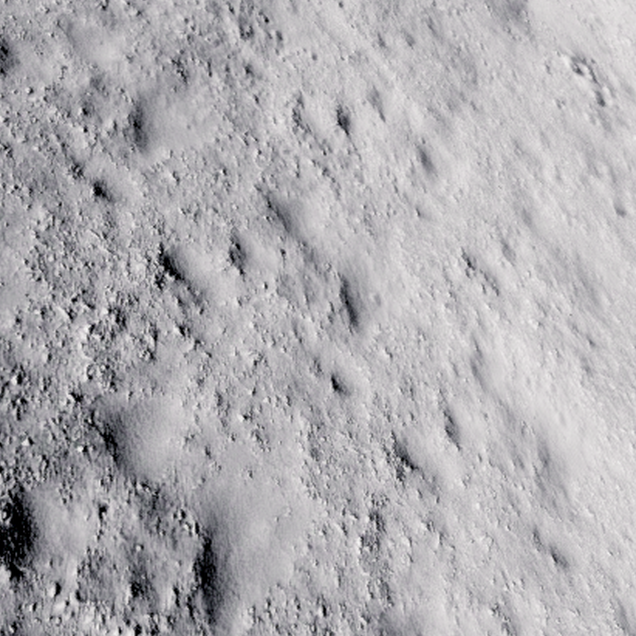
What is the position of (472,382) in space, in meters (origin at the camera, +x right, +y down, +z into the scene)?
(2.46, 1.00, 8.48)

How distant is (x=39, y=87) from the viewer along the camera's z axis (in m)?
6.09

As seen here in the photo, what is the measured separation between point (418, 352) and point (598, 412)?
3812 mm

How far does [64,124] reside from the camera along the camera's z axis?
6.11 m

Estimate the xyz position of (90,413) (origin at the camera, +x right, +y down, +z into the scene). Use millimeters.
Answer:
(-2412, 995, 5154)

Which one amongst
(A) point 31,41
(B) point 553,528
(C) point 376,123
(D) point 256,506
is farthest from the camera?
(C) point 376,123

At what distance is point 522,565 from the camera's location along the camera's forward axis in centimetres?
762

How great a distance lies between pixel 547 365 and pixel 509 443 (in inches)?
74.4

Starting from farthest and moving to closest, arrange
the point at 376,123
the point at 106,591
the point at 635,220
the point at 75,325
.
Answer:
the point at 635,220 → the point at 376,123 → the point at 75,325 → the point at 106,591

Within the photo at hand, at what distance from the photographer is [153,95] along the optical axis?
7128mm

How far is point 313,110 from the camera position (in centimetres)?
904

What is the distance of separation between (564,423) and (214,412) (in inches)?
247

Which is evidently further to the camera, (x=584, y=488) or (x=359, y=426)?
(x=584, y=488)

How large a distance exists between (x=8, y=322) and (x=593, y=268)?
11.1m

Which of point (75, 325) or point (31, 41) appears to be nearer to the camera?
point (75, 325)

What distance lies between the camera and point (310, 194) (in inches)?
323

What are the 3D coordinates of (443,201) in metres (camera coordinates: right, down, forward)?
(2.46, -2.35, 9.94)

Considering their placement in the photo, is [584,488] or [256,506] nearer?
[256,506]

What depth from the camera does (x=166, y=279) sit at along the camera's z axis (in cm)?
618

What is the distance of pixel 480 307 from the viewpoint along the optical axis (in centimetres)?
931

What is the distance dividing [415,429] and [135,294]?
14.4ft

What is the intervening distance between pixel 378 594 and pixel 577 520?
3922 millimetres

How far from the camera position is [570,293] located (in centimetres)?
1053
